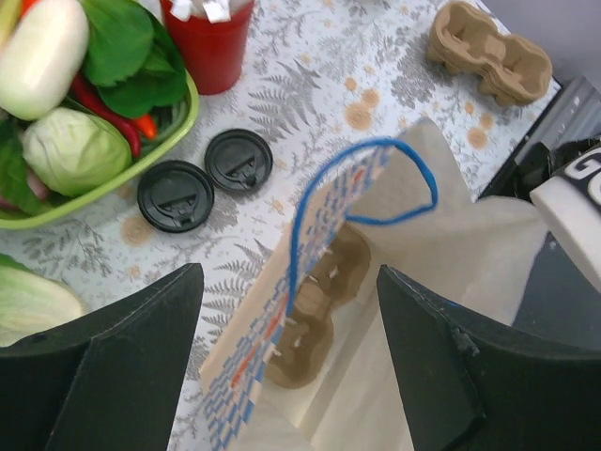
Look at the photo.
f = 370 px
Given 200 cm, is the point at (564, 121) nearer the camera than that?
1) No
2) Yes
2
Given 10 cm, is the point at (83, 380) nearer the camera than that?
1) Yes
2) No
1
Given 20 cm, is the brown pulp cup carrier at (315, 309) nearer the camera than that?
1) No
2) Yes
1
Given 100 cm, is the point at (583, 142) nearer the camera than that?
1) Yes
2) No
1
Given 40 cm, is the point at (507, 227) nearer the camera than that?
1) No
2) Yes
2
